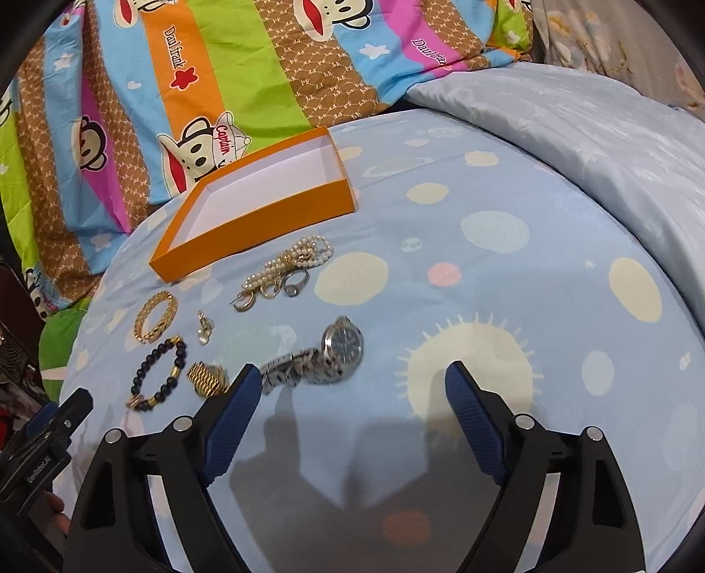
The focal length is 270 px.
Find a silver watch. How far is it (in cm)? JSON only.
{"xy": [331, 362], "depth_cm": 12.7}
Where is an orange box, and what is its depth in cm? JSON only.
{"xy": [290, 186], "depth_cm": 28.9}
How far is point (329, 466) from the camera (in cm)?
10.7
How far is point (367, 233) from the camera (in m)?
0.20
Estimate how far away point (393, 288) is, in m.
0.16
